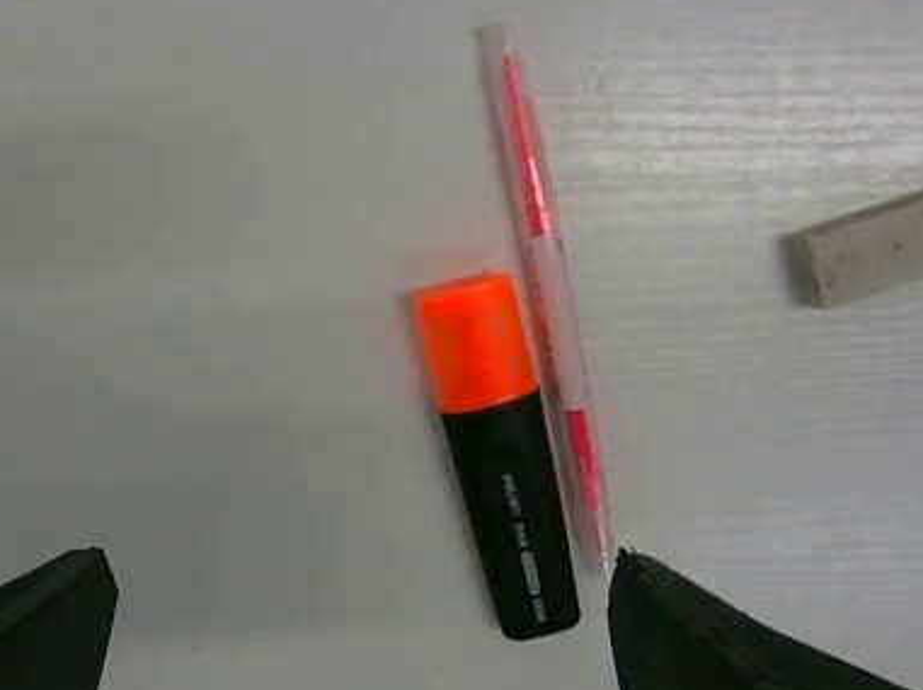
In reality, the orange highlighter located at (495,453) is 3 centimetres wide.
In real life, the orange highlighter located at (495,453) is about 10 centimetres long.
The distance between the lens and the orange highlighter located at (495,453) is 26 centimetres.
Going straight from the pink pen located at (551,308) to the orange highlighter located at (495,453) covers 4 centimetres.
